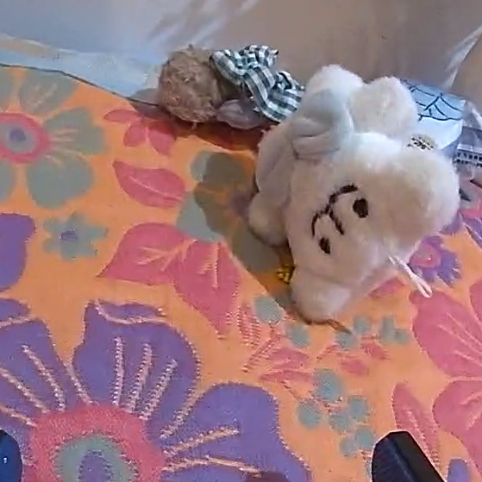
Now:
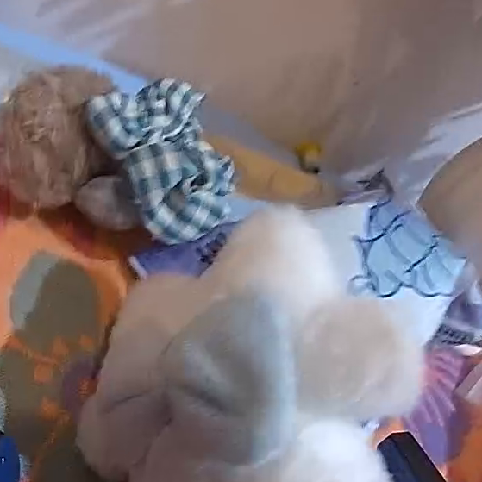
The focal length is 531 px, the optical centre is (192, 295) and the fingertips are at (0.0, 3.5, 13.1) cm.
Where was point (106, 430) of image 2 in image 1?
[266, 200]
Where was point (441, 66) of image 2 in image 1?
[438, 11]
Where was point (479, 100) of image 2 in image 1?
[475, 28]
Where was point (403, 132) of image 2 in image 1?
[431, 65]
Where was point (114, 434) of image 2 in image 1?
[269, 192]
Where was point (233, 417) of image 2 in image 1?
[325, 133]
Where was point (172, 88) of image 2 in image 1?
[257, 48]
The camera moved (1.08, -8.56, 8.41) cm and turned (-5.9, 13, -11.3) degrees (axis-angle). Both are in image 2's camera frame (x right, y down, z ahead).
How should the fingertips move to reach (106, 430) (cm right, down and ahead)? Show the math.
Match in image 1: (266, 200)
Lens distortion: small
With the camera's turn undone = (266, 200) rotated by (5.9, -13, 11.3) degrees = (169, 148)
Parallax in y = 148 - 430 = -282 px
Pixels from centre = 148 - 295 = -147 px
Depth = (focal length * move down - pixels from centre * move ahead) / parallax = (531 * (-8.56) - (-147) * 8.41) / (-282) = (-4545.36 - (-1236.27)) / (-282) = -3309.09 / (-282) = 11.7 cm
Right of the camera ~ -2.0 cm
Down from the camera ~ 3.1 cm
Offset = (right, down, depth) - fingertips = (-2.0, 3.1, 11.7) - (0.0, 3.5, 13.1) = (-2.0, -0.4, -1.4) cm
Between the fingers? yes
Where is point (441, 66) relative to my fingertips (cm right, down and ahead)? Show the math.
Match in image 1: (438, 11)
Lens distortion: too large to triangulate
Depth ~ 24.9 cm
Right of the camera ~ 13.7 cm
Down from the camera ~ -12.5 cm
Offset = (right, down, depth) - fingertips = (13.7, -12.5, 24.9) - (0.0, 3.5, 13.1) = (13.7, -16.0, 11.8) cm
Between the fingers? no
